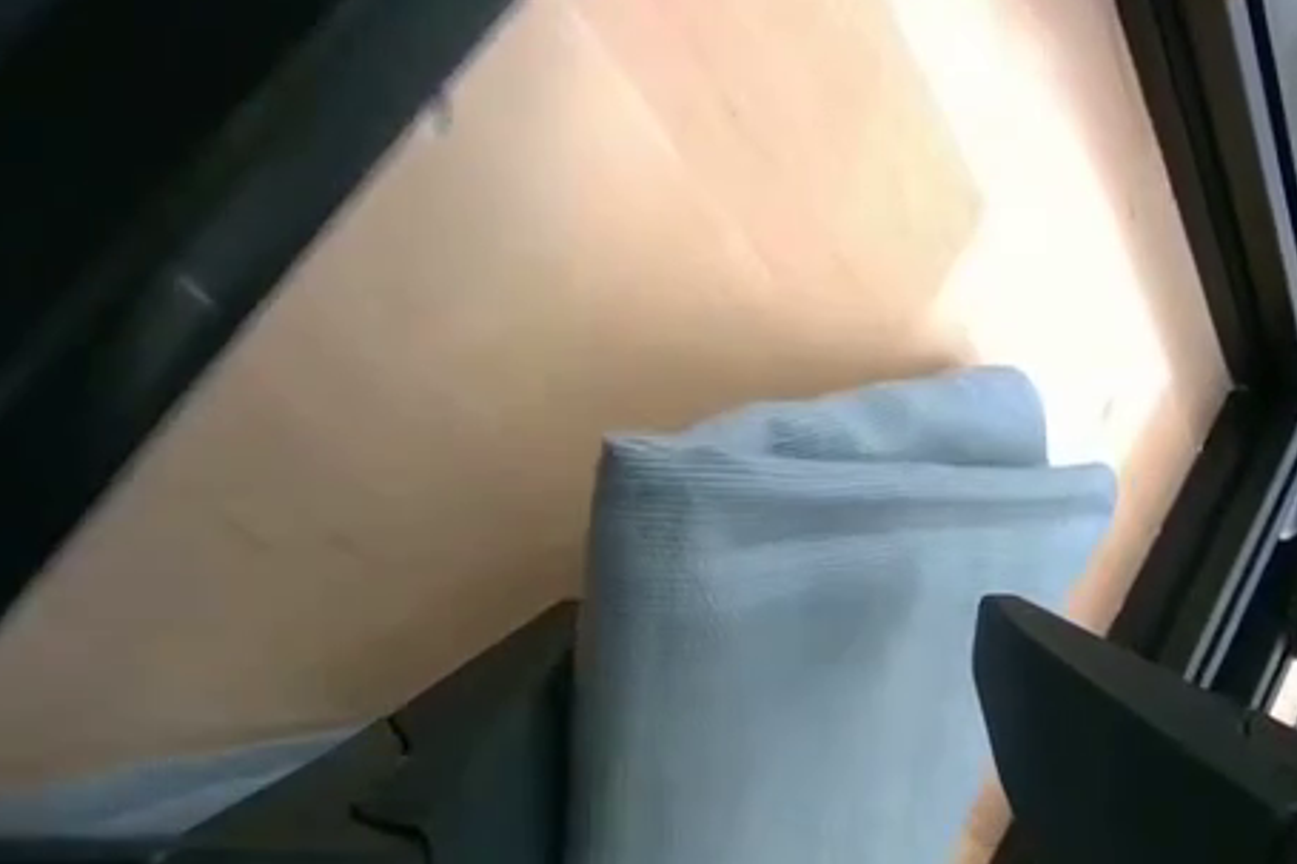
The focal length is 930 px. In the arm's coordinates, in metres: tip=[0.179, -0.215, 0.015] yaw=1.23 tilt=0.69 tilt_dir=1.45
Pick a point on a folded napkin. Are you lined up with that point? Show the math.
Folded napkin: pixel (785, 665)
Spot straight below the gripper: (790, 645)
Gap right in the picture ≈ 0.000 m
Gap up in the picture ≈ -0.003 m
Picture right, in the arm's axes = (cos(yaw), sin(yaw)) = (cos(1.23), sin(1.23)) = (0.334, 0.942)
Picture up, in the arm's axes = (-sin(yaw), cos(yaw)) = (-0.942, 0.334)
Move = gap right · picture right + gap up · picture up = 0.000 · (0.334, 0.942) + (-0.003) · (-0.942, 0.334) = (0.003, -0.001) m
Target = tip + move = (0.179, -0.215) + (0.003, -0.001) = (0.182, -0.216) m
Distance to move = √(0.003² + (-0.001)²) = 0.003 m
Lined up (within 0.02 m)? 0.003 < 0.02, so yes
